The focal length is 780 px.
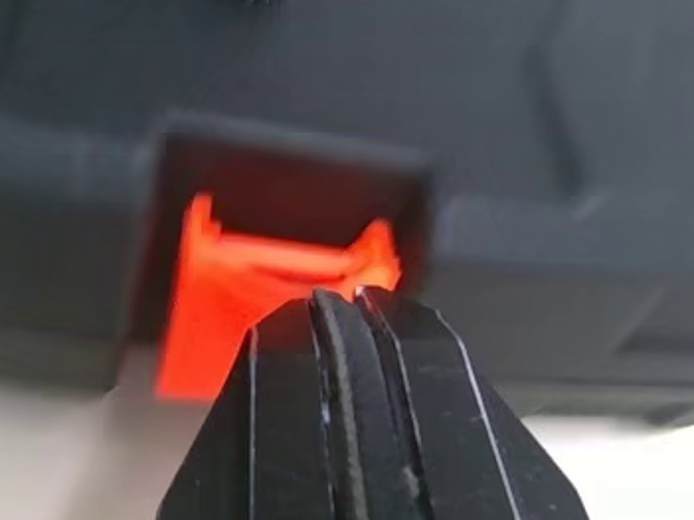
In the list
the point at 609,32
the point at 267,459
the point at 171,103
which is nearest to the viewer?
the point at 267,459

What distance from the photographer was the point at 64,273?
9.8 cm

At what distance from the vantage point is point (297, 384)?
0.069 m

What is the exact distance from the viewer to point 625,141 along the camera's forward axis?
12.0cm

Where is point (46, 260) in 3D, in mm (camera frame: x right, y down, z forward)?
(-38, 0, 96)

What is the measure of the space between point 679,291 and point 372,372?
2.61 inches

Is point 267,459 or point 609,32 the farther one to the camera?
point 609,32

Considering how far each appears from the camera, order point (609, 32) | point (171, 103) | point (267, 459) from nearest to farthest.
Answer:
point (267, 459)
point (171, 103)
point (609, 32)

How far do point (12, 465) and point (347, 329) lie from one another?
0.071m

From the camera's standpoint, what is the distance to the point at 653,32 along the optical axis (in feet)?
0.463

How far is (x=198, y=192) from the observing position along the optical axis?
0.100 meters

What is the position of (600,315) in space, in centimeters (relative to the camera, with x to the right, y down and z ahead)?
(3.7, 0.8, 11.7)

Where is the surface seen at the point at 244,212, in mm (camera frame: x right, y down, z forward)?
(-14, -6, 103)

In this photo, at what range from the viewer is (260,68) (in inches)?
4.06

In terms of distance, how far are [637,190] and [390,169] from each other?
3.8 cm

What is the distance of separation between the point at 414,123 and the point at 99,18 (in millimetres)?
44

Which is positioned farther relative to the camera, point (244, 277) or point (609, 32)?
point (609, 32)

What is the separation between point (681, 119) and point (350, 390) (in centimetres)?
8.8

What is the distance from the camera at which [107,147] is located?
90 mm

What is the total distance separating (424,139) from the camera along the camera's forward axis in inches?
4.15

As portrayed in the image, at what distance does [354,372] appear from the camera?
0.069 m

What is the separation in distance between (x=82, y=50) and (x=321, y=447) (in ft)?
0.203

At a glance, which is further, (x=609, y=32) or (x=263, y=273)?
(x=609, y=32)
